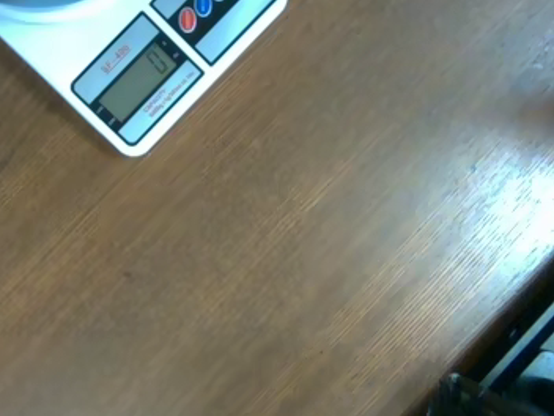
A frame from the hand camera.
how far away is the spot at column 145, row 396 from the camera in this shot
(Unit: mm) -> I'd say 329 mm.
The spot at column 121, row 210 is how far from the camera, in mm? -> It's roughly 331 mm from the lens.
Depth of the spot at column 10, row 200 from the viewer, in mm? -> Looks like 319 mm.
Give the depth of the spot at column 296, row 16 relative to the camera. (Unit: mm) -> That's 357 mm.
